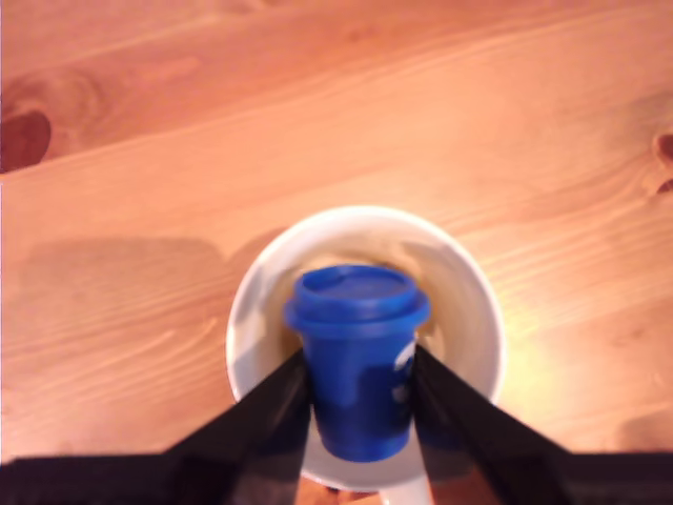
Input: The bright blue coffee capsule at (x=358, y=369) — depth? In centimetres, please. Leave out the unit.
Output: 10.4
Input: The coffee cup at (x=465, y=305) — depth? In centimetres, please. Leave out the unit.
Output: 15.6
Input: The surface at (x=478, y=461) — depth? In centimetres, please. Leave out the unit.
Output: 7.6
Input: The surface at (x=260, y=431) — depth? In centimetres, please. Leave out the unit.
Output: 8.7
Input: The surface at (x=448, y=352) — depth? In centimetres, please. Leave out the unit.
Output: 17.1
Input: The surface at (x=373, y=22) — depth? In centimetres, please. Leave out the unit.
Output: 23.6
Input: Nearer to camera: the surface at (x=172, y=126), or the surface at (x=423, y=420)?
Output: surface at (x=423, y=420)
